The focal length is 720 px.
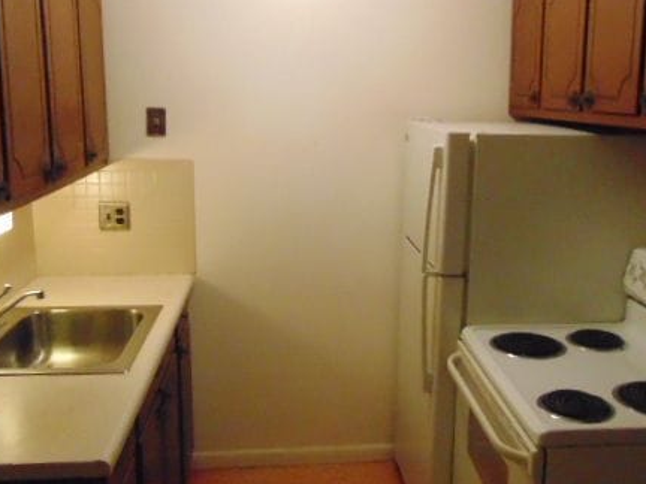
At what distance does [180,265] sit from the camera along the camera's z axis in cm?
302

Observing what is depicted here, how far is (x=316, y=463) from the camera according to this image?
10.7 ft

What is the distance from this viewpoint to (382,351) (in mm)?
3198

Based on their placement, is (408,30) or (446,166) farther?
(408,30)

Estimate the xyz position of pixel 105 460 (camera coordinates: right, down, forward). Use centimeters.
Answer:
(-47, 48, 158)

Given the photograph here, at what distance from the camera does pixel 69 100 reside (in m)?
2.32

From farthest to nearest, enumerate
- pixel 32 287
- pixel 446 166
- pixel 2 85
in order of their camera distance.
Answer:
pixel 32 287 > pixel 446 166 > pixel 2 85

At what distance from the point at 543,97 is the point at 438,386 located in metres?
1.10

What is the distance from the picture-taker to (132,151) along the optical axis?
9.63ft

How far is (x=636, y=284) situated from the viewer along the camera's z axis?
7.49 feet

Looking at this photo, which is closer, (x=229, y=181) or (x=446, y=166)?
(x=446, y=166)

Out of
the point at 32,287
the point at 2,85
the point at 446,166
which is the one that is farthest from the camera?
the point at 32,287

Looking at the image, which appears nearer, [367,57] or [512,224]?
[512,224]

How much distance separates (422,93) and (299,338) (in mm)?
1179

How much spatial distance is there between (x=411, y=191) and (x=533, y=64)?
0.66 meters

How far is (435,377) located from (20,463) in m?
1.35

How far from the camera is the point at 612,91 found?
6.71 feet

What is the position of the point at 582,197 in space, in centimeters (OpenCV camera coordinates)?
(84, -14, 230)

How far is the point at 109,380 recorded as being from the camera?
196 cm

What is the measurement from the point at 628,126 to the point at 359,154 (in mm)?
1226

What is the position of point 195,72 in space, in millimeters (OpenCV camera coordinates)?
(-515, -684, 2886)

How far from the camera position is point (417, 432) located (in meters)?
2.71

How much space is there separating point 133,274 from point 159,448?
3.18 feet
